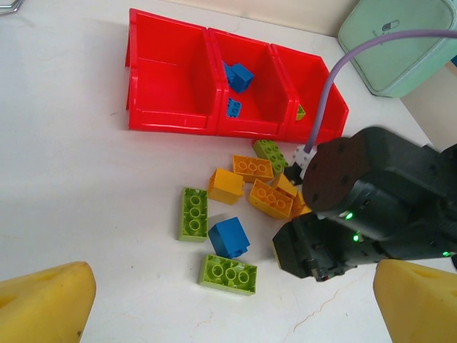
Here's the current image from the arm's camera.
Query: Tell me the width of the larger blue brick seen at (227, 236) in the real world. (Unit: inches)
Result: 1.6 inches
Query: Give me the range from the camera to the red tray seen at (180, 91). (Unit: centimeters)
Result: 46.3 centimeters
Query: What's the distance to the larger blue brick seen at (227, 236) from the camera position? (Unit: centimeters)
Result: 32.9 centimeters
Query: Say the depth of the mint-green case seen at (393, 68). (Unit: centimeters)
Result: 67.4 centimeters
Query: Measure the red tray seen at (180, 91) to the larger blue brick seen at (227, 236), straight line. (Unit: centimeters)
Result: 25.9 centimeters
